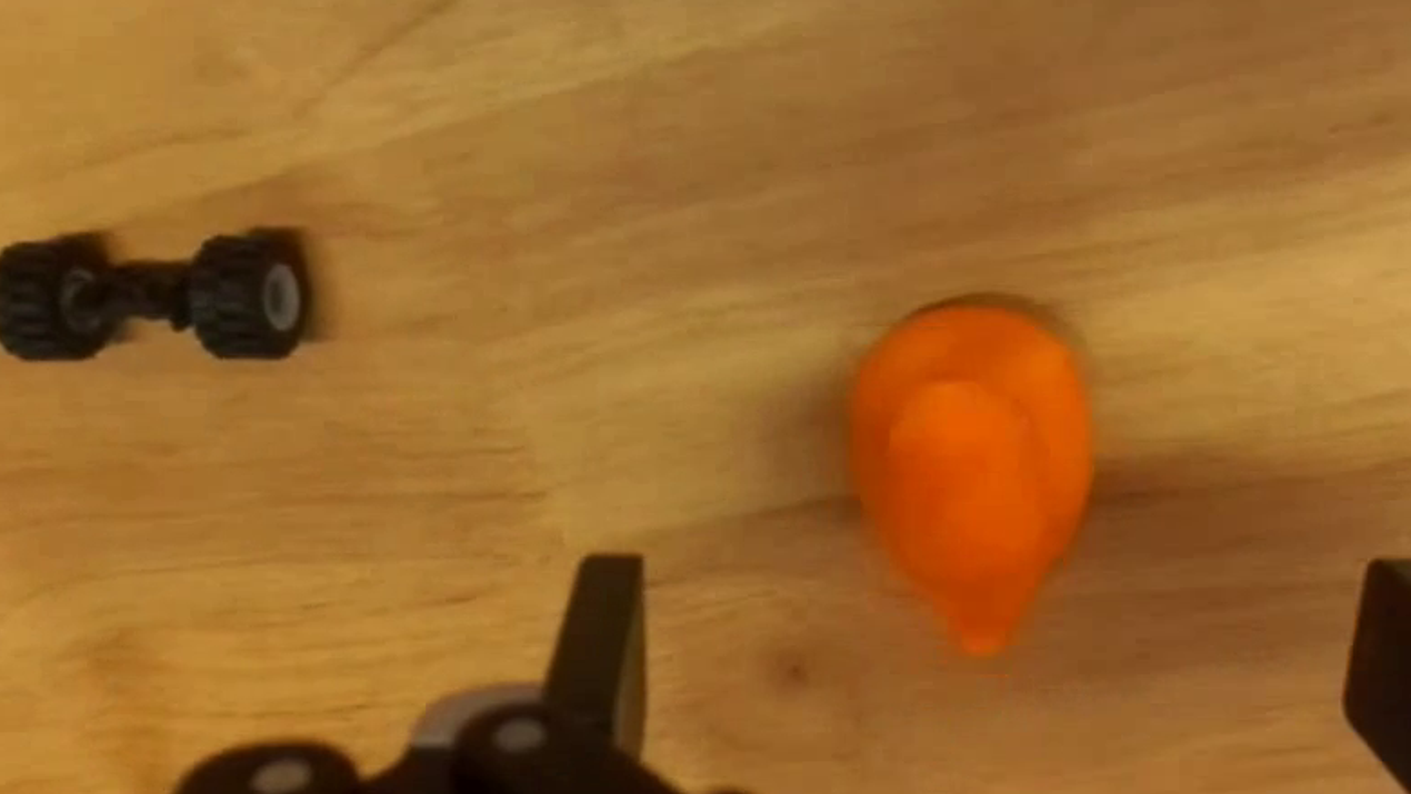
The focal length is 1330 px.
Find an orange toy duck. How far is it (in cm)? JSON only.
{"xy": [969, 457], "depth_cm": 19.6}
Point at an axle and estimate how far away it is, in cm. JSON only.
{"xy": [149, 294], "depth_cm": 22.1}
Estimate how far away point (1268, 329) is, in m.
0.206
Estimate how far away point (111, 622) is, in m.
0.270
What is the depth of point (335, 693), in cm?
26.8
